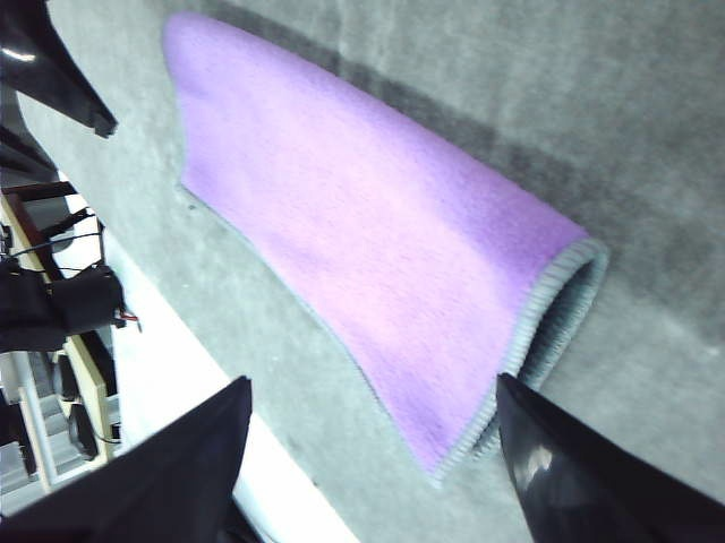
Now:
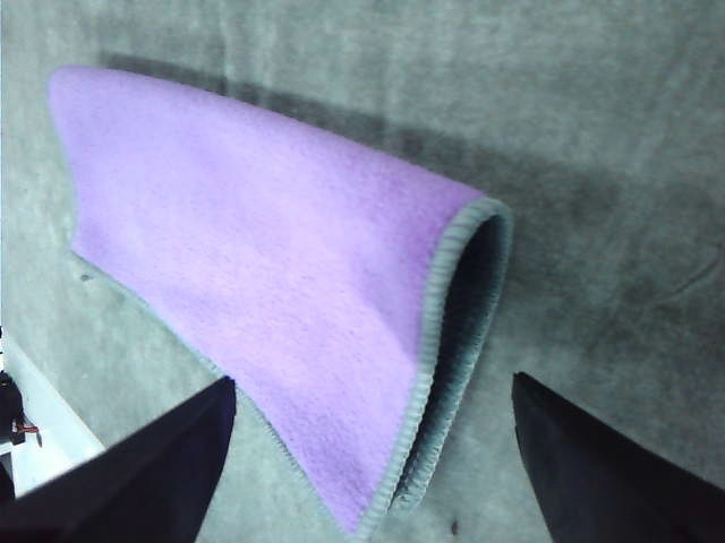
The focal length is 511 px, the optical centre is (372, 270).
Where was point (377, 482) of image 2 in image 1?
[455, 439]
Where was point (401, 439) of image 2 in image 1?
[481, 413]
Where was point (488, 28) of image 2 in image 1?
[612, 70]
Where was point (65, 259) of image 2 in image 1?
[168, 183]
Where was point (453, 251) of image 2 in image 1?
[552, 287]
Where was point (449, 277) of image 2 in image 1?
[545, 307]
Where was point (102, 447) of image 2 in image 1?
[200, 346]
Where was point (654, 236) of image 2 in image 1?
out of view
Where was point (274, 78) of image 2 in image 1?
[388, 65]
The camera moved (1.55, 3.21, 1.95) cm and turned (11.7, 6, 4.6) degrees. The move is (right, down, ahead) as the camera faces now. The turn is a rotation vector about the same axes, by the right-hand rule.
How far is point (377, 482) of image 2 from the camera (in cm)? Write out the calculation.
Match in image 1: (455, 439)
Lens distortion: small
Corrected for the turn = (455, 439) rotated by (-11.7, -6, -4.6) degrees = (425, 556)
Disparity in y = 556 − 482 = 74 px
Pixels from centre = 556 − 270 = 286 px
Depth = (focal length × move down − pixels from centre × move ahead) ÷ disparity = (511 × 3.21 − 286 × 1.95) ÷ 74 = (1640.31 − 557.7) ÷ 74 = 1082.61 ÷ 74 = 14.6 cm
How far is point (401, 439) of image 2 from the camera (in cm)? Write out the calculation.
Match in image 1: (481, 413)
Lens distortion: small
Corrected for the turn = (481, 413) rotated by (-11.7, -6, -4.6) degrees = (449, 522)
Disparity in y = 522 − 439 = 83 px
Pixels from centre = 522 − 270 = 252 px
Depth = (focal length × move down − pixels from centre × move ahead) ÷ disparity = (511 × 3.21 − 252 × 1.95) ÷ 83 = (1640.31 − 491.4) ÷ 83 = 1148.91 ÷ 83 = 13.8 cm
